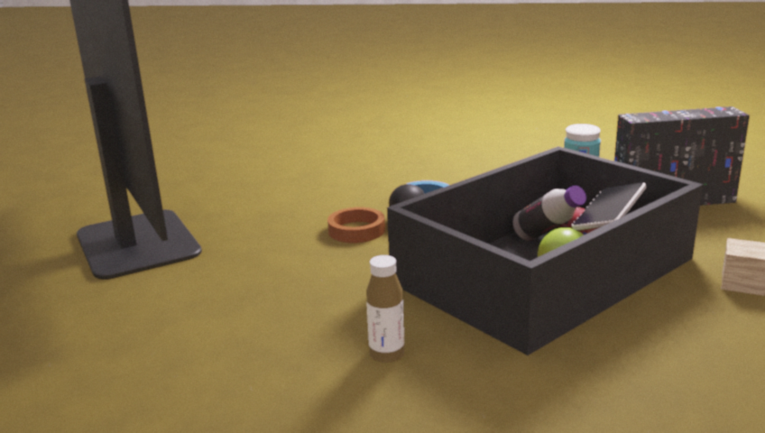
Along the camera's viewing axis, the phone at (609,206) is 109 cm out.
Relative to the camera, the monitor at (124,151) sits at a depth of 115 cm.
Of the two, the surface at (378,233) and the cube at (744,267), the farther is the surface at (378,233).
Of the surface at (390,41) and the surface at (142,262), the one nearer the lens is the surface at (142,262).
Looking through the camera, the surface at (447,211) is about 113 cm away.
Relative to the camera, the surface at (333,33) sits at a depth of 311 cm.
